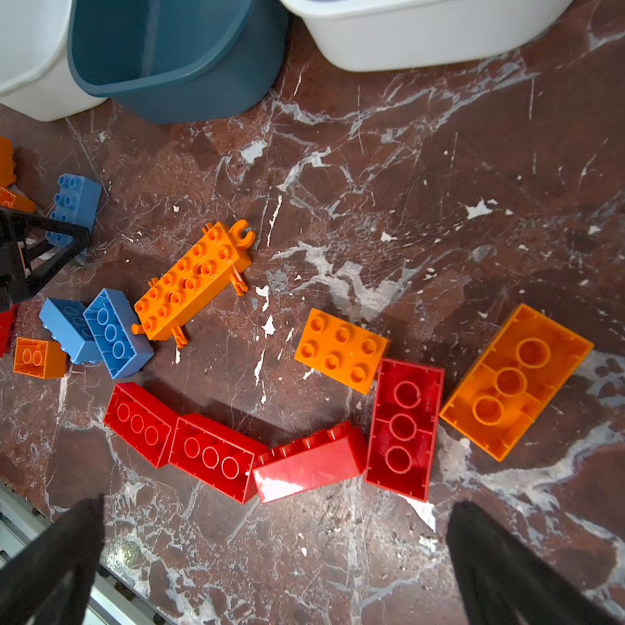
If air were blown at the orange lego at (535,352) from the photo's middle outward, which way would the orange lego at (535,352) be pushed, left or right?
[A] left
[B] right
[B] right
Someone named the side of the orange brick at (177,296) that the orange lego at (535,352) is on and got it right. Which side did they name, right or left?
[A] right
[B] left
[A] right
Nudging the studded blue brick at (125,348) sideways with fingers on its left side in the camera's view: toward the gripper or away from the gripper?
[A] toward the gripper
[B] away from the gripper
[A] toward the gripper
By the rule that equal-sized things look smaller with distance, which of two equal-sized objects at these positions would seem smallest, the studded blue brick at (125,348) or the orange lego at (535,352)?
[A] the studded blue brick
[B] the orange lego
[A] the studded blue brick
